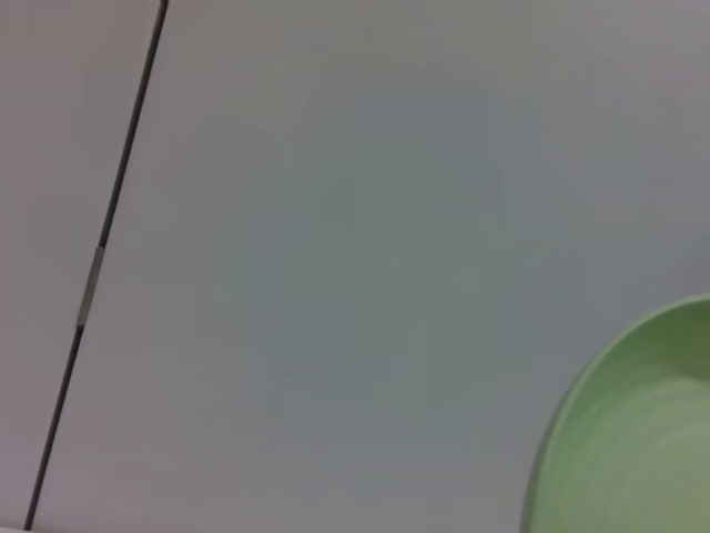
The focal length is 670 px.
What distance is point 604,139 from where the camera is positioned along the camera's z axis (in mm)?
415

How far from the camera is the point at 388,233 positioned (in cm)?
39.8

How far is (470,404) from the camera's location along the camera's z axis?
1.358ft

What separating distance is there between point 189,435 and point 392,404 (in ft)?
0.39

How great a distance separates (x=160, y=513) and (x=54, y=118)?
22.9cm

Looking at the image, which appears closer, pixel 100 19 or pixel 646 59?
pixel 100 19

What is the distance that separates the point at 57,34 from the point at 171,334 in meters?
0.17

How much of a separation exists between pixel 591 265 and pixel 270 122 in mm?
214

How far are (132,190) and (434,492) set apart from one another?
0.25 meters

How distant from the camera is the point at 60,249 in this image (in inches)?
14.74

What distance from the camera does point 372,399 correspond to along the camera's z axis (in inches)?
15.91

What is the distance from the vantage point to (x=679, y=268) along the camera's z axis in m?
0.43

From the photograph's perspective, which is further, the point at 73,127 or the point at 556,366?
the point at 556,366

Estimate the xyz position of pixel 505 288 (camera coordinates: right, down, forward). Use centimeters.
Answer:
(9.6, 1.1, 41.2)

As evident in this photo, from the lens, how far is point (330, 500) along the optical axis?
405mm

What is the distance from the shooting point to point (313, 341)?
1.301 ft

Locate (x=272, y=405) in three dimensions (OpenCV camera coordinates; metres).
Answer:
(-0.044, 0.080, 0.396)

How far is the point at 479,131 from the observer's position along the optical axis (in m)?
0.40

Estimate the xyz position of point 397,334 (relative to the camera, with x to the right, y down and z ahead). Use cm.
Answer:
(3.0, 3.9, 40.4)

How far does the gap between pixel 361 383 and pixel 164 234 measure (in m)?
0.14
